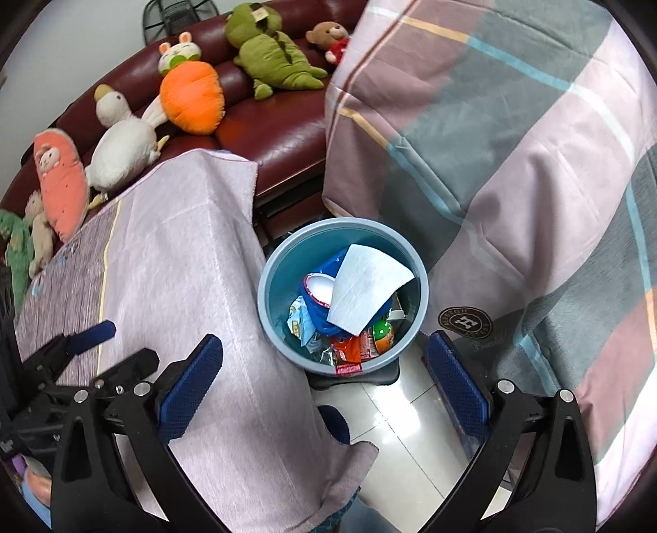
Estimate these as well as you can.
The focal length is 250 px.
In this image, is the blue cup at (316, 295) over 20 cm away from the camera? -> Yes.
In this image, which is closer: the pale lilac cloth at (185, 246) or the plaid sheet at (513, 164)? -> The plaid sheet.
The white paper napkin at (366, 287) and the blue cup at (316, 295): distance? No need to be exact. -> 11 cm.
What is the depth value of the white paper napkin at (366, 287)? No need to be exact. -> 33 cm.
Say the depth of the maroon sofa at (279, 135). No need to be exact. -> 61 cm.
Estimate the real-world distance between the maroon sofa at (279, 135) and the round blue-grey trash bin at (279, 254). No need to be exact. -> 41 cm.
